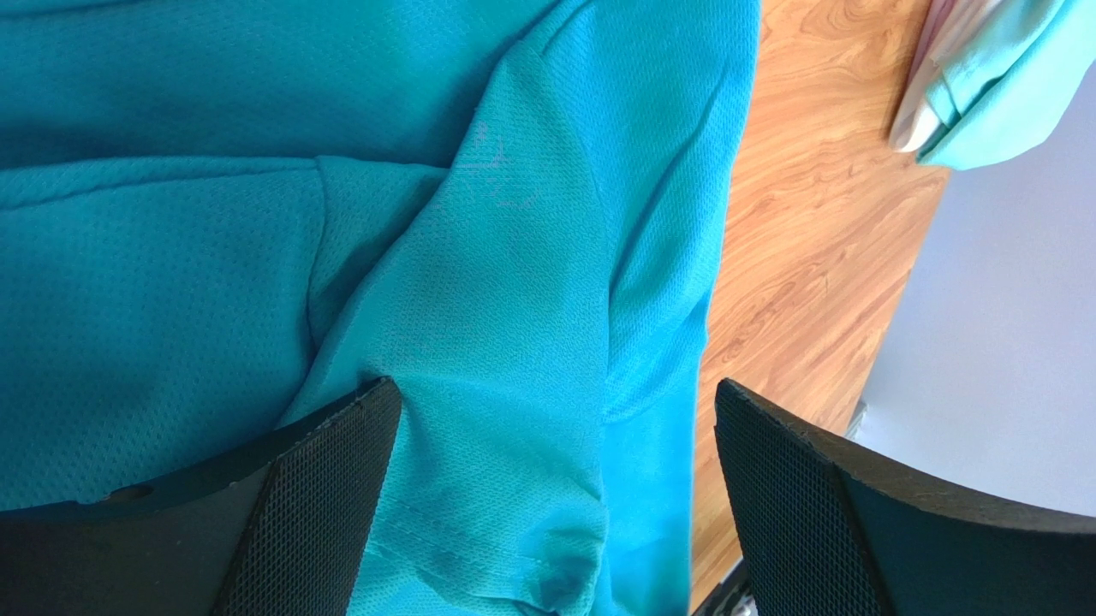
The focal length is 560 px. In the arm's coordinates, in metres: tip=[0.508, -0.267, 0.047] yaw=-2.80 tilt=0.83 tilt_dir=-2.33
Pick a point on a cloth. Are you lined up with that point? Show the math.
Cloth: pixel (340, 193)
Spot straight below the gripper: (525, 365)
Gap right in the image: about -0.036 m
Gap up in the image: about 0.054 m
Image right, in the arm's axes = (cos(yaw), sin(yaw)) = (cos(-2.80), sin(-2.80)) = (-0.942, -0.335)
Image up, in the arm's axes = (-sin(yaw), cos(yaw)) = (0.335, -0.942)
Move = gap right * image right + gap up * image up = -0.036 * (-0.942, -0.335) + 0.054 * (0.335, -0.942) = (0.052, -0.039) m
Target = tip + move = (0.508, -0.267) + (0.052, -0.039) = (0.560, -0.306) m
Length of the move = sqrt(0.052^2 + (-0.039)^2) = 0.065 m
Lined up (within 0.02 m)? 0.065 >= 0.02, so no
